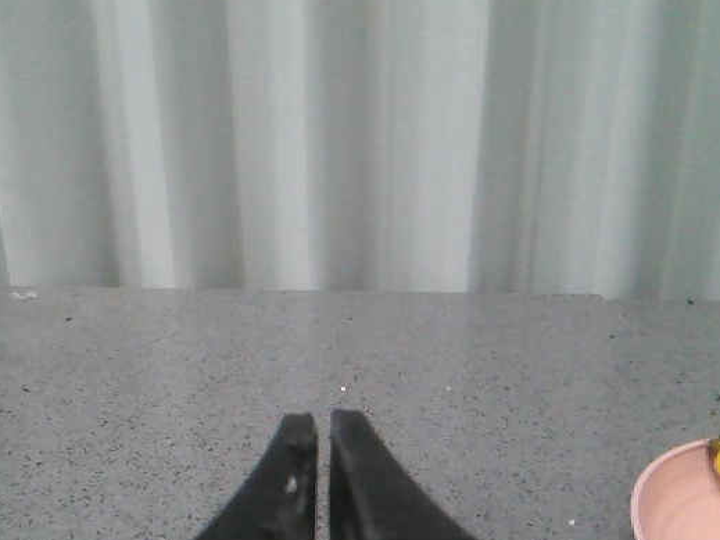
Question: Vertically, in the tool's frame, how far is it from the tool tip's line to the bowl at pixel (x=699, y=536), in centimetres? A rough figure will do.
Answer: 15 centimetres down

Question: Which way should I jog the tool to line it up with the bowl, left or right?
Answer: right

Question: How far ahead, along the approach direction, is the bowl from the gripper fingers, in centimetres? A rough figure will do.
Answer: 17 centimetres

